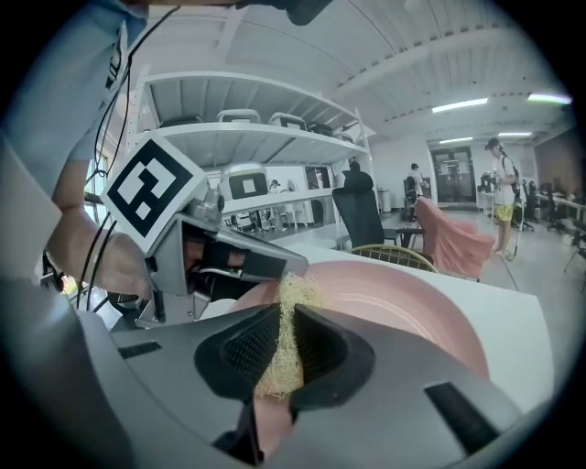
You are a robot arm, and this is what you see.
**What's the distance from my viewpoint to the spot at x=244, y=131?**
64.2 cm

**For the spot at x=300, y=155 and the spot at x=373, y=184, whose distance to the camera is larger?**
The spot at x=300, y=155

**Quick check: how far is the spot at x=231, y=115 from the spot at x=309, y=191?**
73.1 cm

